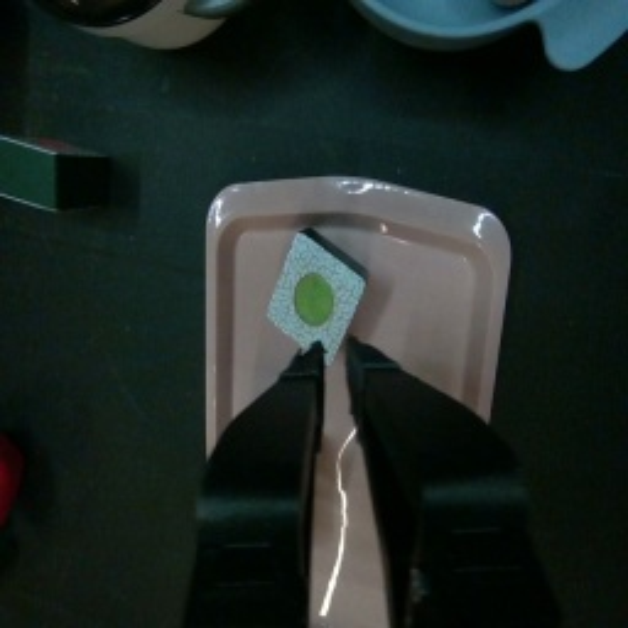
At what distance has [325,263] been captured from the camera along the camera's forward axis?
168mm

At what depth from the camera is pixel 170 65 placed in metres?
0.19

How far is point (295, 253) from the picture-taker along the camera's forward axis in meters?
0.17

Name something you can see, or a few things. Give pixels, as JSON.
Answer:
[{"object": "pink tray", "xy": [455, 320]}]

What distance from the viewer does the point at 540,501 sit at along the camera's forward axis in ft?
0.61

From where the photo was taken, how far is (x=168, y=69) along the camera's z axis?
0.19 metres

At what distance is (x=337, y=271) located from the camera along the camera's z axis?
16.7 centimetres
